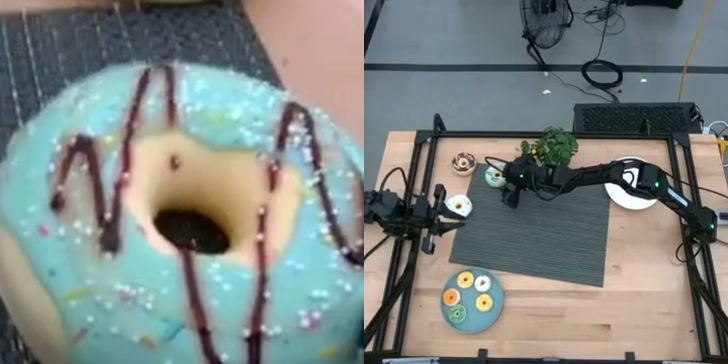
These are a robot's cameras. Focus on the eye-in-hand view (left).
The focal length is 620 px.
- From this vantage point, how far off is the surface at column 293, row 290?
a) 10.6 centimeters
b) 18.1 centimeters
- a
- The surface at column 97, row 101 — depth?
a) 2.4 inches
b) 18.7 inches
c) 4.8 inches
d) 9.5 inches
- c
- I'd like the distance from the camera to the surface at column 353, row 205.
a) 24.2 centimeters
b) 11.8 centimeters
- b
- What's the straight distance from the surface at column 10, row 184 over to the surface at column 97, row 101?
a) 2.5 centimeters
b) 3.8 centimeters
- a
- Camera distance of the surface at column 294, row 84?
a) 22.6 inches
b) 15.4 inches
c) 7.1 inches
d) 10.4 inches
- c
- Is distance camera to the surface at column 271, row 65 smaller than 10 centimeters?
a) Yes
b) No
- b
